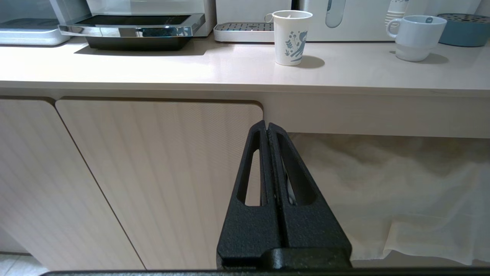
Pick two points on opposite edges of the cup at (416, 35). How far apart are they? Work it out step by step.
Physical size ≈ 9.5 cm
Opposite edges: (416, 15), (416, 61)
Size in the image = 61 − 15 = 46 px
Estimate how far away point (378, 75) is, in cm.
46.1
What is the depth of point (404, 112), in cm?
45.2
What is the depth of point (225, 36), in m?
0.608
